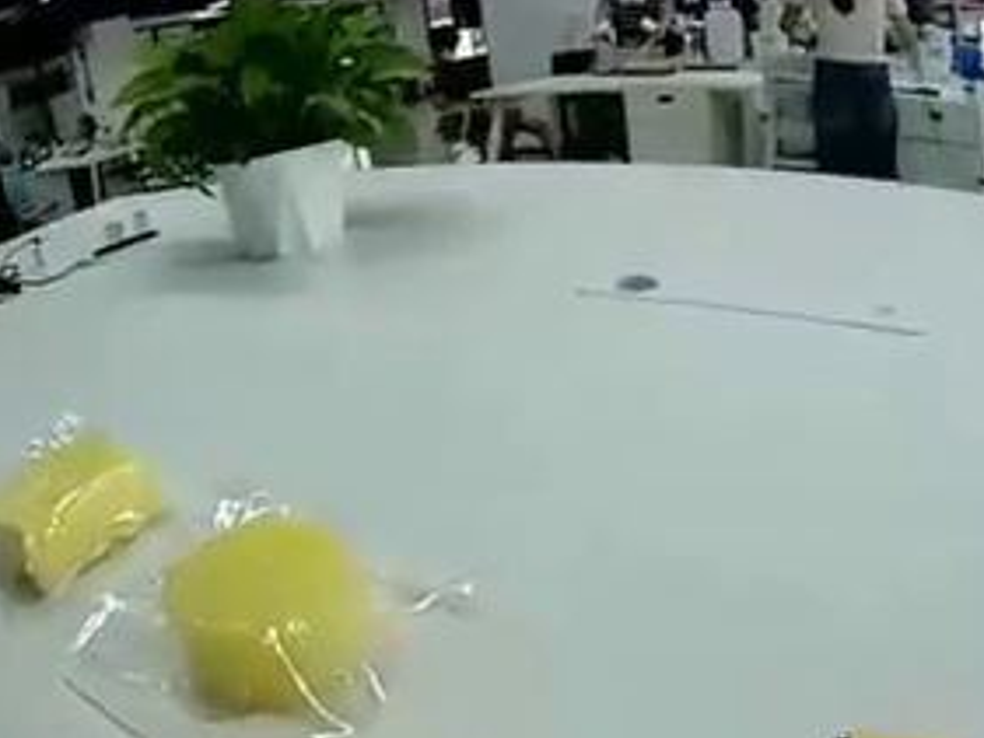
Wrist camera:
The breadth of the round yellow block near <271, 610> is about 3.1 inches.
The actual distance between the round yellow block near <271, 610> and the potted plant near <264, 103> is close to 26.1 inches.
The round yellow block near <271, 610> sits 10.1 inches from the camera.
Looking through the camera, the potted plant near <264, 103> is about 29.7 inches away.
